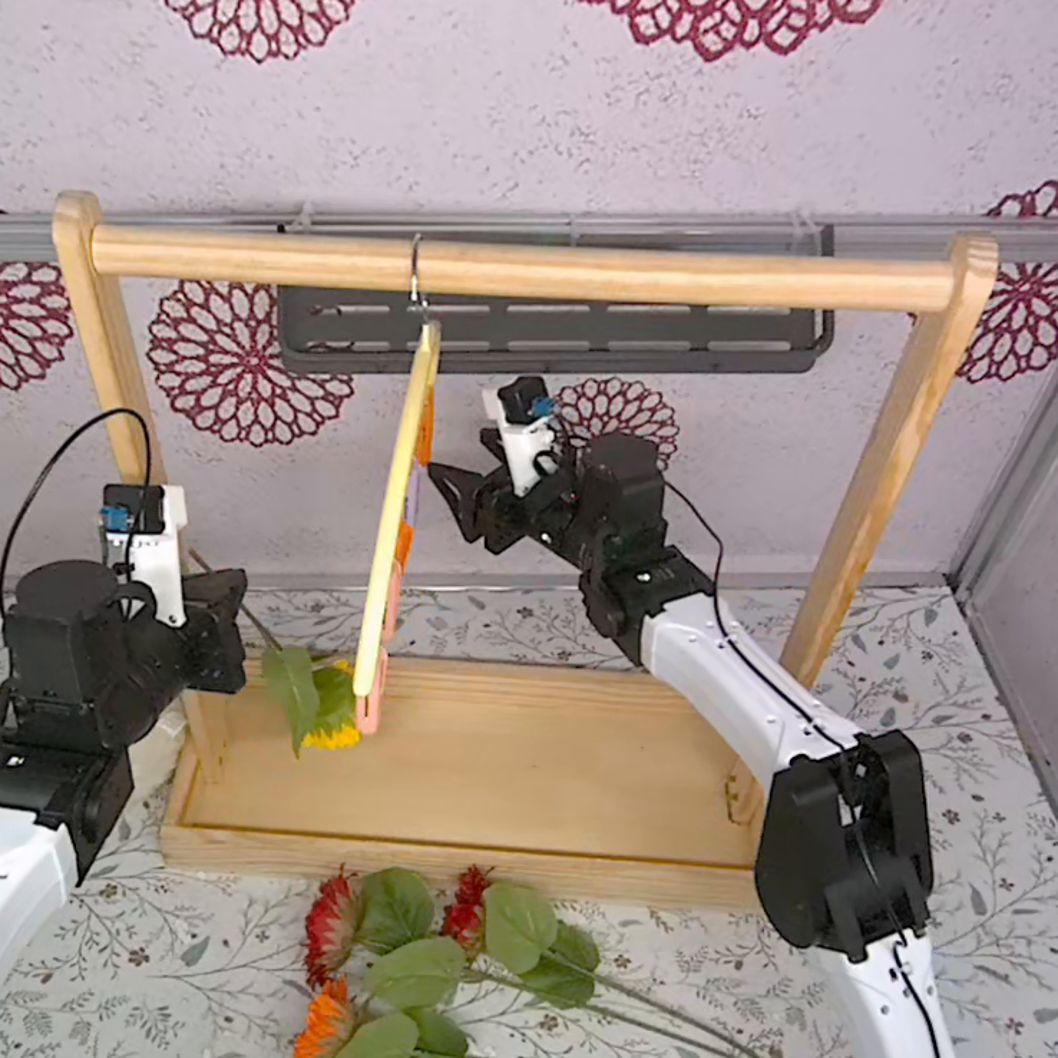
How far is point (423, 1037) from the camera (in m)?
0.863
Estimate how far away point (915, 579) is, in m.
1.267
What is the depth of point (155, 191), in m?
0.929
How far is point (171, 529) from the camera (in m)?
0.689
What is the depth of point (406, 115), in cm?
88.3
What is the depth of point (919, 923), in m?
0.672
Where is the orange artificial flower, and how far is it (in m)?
(343, 1051), 0.819 m
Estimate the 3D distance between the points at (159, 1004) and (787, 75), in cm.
92.7
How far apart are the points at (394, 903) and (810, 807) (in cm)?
40.9
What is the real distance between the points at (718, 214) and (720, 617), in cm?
41.4
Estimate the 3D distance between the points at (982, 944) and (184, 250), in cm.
87.2
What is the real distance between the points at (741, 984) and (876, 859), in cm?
30.2
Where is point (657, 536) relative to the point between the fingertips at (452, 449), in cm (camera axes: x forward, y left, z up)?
-13.6, -15.4, -9.8
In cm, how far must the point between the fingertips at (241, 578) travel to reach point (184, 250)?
24.2
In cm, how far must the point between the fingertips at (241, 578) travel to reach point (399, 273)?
26.5
